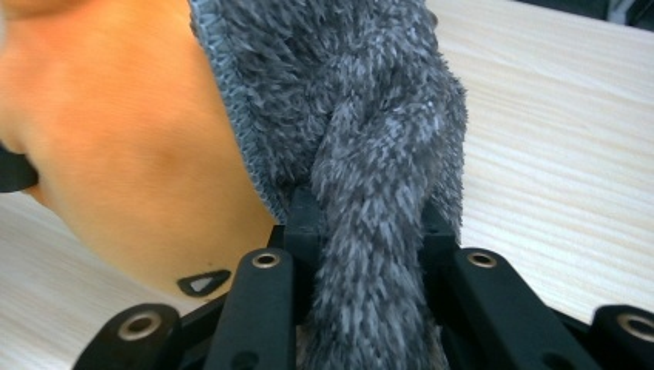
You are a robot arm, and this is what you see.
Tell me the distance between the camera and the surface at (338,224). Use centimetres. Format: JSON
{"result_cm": 7.7}

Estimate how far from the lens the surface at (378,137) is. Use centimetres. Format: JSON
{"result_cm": 8.2}

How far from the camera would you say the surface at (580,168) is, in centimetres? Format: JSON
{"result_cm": 23.5}

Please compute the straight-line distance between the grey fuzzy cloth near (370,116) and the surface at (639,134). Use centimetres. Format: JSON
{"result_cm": 28.4}

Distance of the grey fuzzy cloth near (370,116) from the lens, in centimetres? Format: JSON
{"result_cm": 8.8}

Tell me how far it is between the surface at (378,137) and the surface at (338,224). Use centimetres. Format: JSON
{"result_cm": 2.3}

